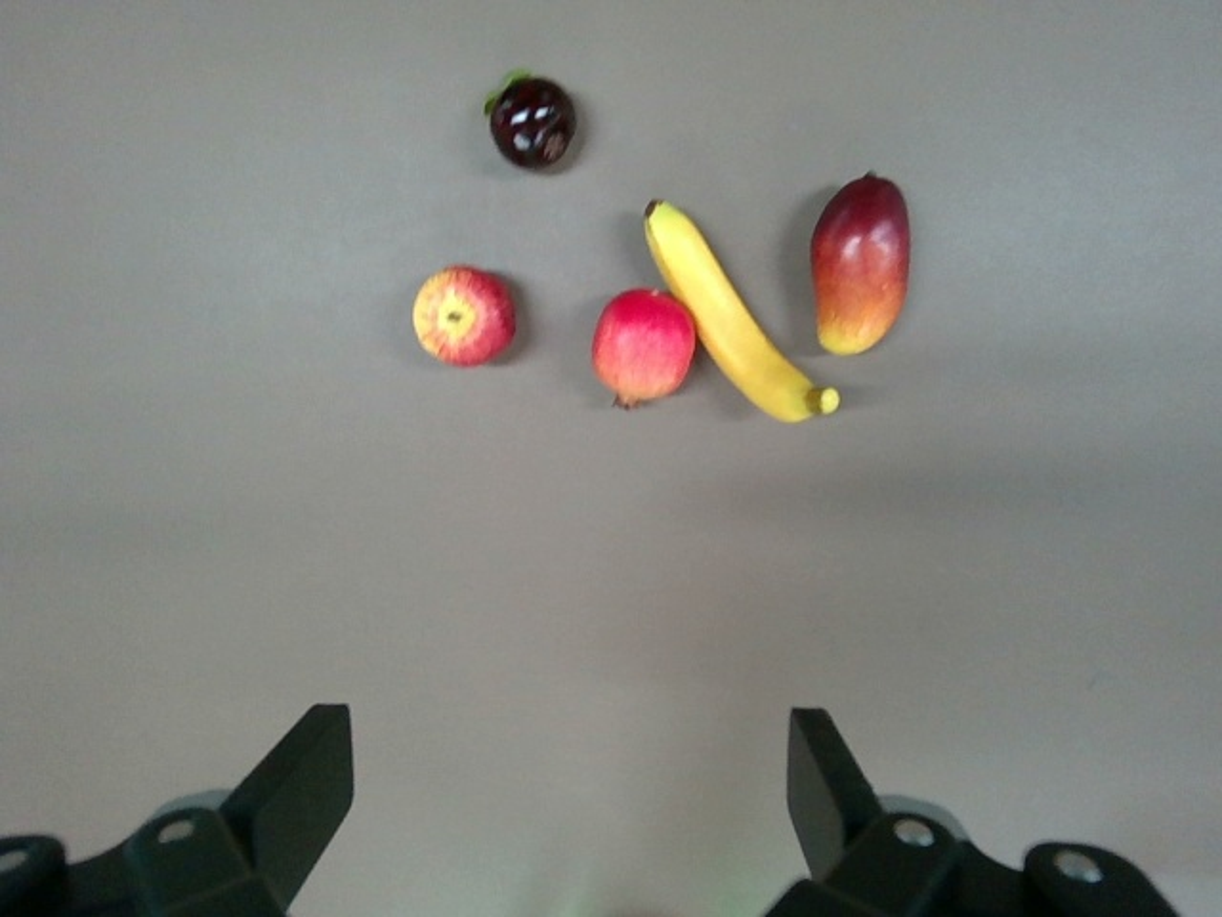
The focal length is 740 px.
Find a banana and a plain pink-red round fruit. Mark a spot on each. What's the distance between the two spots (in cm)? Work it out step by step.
Banana: at (736, 342), depth ≈ 53.4 cm
Plain pink-red round fruit: at (642, 348), depth ≈ 50.8 cm
Offset in the image plane ≈ 6.9 cm
Depth offset = 53.4 - 50.8 = 2.6 cm
Distance = sqrt(offset in the image plane^2 + depth offset^2) = sqrt(6.9^2 + 2.6^2) = 7.4 cm
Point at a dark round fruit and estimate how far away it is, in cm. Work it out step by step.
Location: (531, 115)
Opposite edges: (503, 91), (565, 153)
Size in the image = sqrt((565 - 503)^2 + (153 - 91)^2) = 88 px
Physical size ≈ 5.7 cm
Depth = focal length * physical size / size in the image = 740 * 5.7 / 88 = 47.9 cm
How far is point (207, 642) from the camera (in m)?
0.66
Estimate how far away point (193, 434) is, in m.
0.62
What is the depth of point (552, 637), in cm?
63.7
